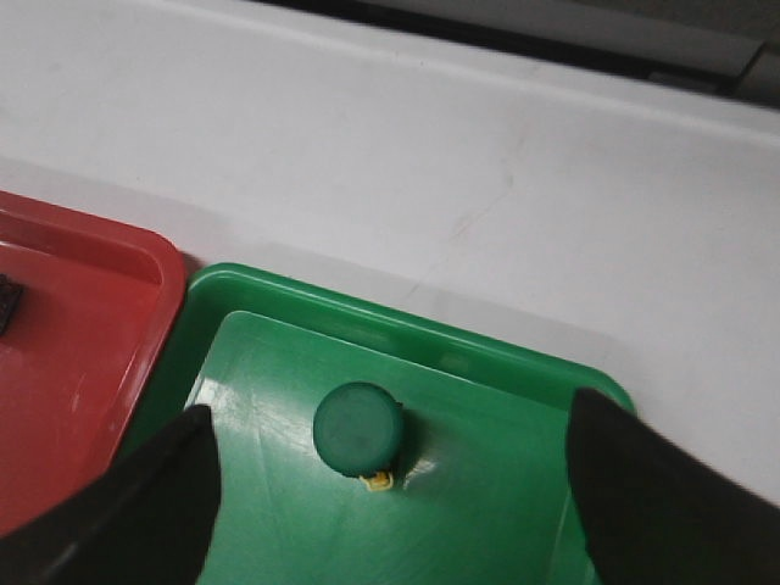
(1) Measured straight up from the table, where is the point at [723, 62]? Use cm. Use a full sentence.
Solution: Measured up from the table, the point at [723, 62] is at 1.7 centimetres.
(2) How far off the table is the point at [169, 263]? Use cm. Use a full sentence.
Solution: Measured up from the table, the point at [169, 263] is at 3.0 centimetres.
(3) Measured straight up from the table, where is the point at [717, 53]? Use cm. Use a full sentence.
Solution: Relative to the table, the height of the point at [717, 53] is 2.5 centimetres.
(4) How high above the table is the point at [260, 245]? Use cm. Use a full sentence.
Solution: The point at [260, 245] is 0.0 centimetres above the table.
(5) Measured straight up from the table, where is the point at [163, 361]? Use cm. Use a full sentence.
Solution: The point at [163, 361] is 2.5 centimetres above the table.
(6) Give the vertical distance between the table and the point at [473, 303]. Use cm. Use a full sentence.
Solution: Relative to the table, the height of the point at [473, 303] is 0.0 centimetres.
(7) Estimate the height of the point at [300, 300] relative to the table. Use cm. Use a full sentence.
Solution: The point at [300, 300] is 2.5 centimetres above the table.
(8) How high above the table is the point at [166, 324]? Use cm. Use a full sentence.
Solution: Measured up from the table, the point at [166, 324] is at 3.0 centimetres.
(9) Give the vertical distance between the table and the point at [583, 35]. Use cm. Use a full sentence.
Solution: The point at [583, 35] is 1.9 centimetres above the table.
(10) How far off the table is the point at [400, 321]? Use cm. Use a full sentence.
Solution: The point at [400, 321] is 2.8 centimetres above the table.
